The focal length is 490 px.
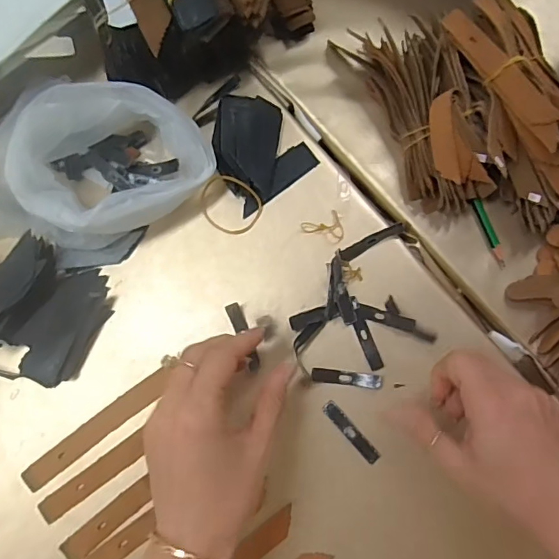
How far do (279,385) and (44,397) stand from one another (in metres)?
0.181

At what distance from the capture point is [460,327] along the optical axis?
0.362m

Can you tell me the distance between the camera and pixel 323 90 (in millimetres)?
395

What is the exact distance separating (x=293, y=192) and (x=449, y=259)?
0.437 ft

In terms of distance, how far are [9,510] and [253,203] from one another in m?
0.278

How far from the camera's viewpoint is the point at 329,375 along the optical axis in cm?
36.0

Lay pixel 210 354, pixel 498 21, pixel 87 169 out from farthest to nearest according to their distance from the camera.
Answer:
pixel 87 169
pixel 498 21
pixel 210 354

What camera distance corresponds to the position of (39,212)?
1.100 feet

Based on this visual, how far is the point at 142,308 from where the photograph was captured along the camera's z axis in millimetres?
376

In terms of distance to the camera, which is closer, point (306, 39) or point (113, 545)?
point (113, 545)

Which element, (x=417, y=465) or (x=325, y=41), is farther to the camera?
(x=325, y=41)

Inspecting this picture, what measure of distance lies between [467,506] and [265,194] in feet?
0.889

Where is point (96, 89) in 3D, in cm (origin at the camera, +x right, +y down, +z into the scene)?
(-12.0, -12.5, 33.8)

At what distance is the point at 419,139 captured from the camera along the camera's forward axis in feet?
1.175

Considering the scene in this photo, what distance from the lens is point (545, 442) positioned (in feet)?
0.913

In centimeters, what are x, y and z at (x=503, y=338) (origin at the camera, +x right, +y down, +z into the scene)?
(17.1, 4.5, 36.1)

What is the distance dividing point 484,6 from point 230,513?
0.374m

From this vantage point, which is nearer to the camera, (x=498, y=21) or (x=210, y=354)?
(x=210, y=354)

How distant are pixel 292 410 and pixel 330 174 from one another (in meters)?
0.184

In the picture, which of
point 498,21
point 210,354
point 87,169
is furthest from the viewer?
point 87,169

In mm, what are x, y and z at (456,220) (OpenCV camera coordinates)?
(138, -46, 374)

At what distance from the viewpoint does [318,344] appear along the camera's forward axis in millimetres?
368

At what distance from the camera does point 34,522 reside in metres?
0.352
